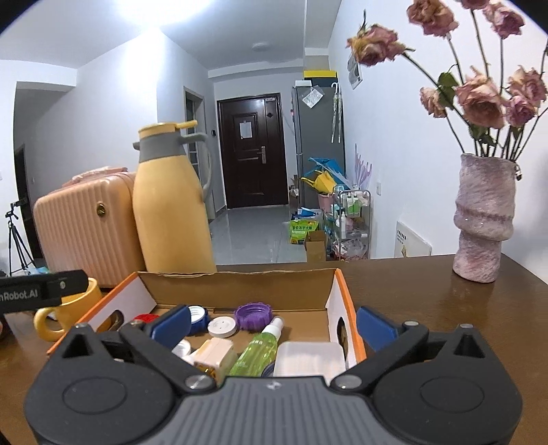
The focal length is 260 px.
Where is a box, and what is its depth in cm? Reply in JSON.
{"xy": [314, 241], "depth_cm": 209.8}
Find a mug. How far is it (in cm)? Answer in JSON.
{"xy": [75, 305], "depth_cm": 28.6}
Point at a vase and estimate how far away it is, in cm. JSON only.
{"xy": [486, 198], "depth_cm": 32.2}
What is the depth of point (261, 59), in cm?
346.3
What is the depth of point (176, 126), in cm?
38.6
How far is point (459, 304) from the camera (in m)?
0.34
